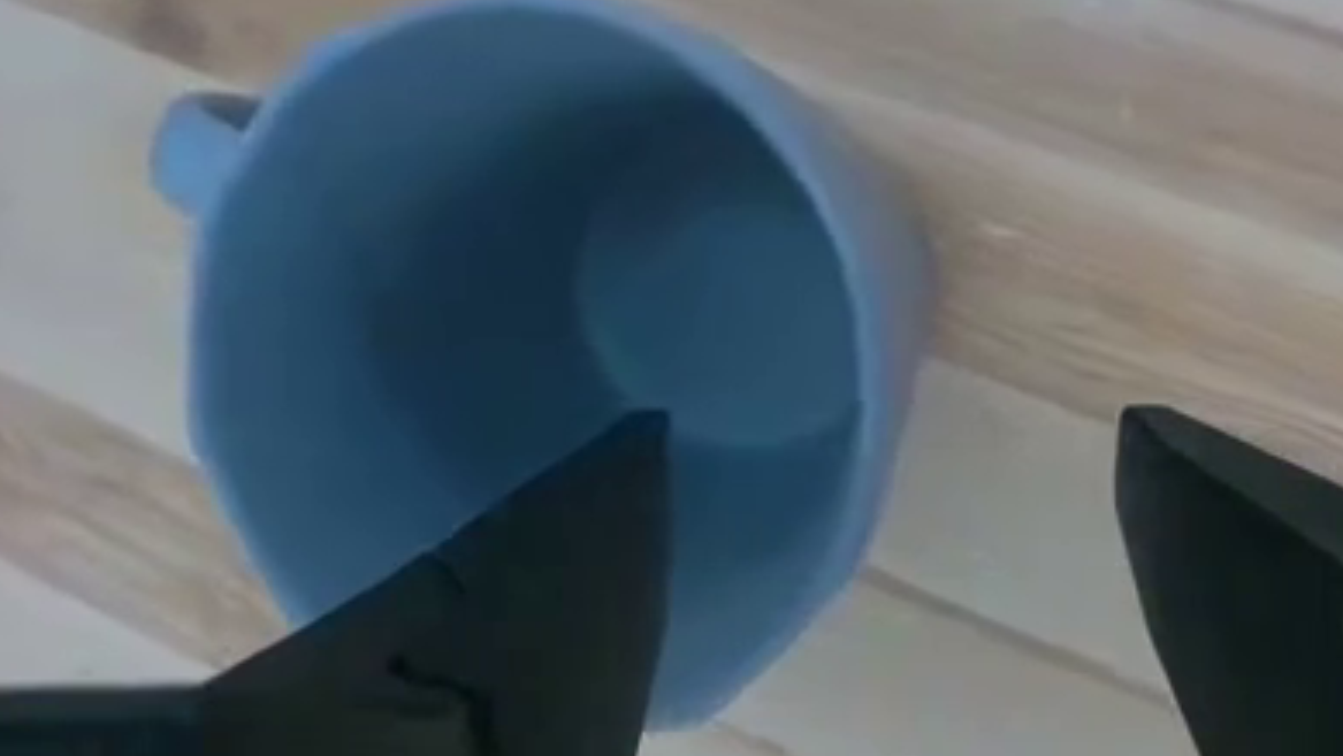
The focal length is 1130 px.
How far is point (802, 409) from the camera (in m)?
0.217
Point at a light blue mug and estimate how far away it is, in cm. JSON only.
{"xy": [550, 229], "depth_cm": 20.8}
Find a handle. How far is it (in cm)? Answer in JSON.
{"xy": [205, 122], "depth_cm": 15.7}
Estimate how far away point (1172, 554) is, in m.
0.093
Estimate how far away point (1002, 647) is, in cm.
21.6
